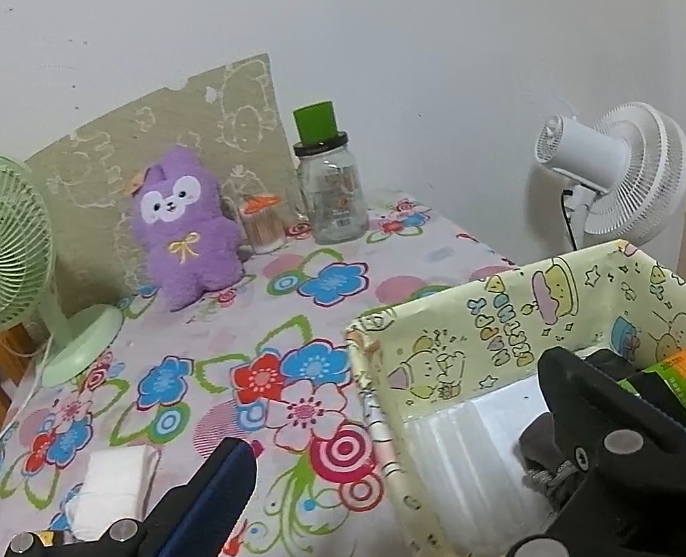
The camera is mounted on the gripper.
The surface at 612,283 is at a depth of 24.6 centimeters.
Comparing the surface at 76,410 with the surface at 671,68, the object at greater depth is the surface at 671,68.
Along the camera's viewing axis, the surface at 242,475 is 10.3 centimeters out.
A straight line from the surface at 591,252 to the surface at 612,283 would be 3.3 centimeters long.
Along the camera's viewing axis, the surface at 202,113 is 58.9 centimeters out.
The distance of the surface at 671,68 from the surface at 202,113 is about 110.7 centimeters.
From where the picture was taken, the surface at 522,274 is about 23.4 centimeters away.
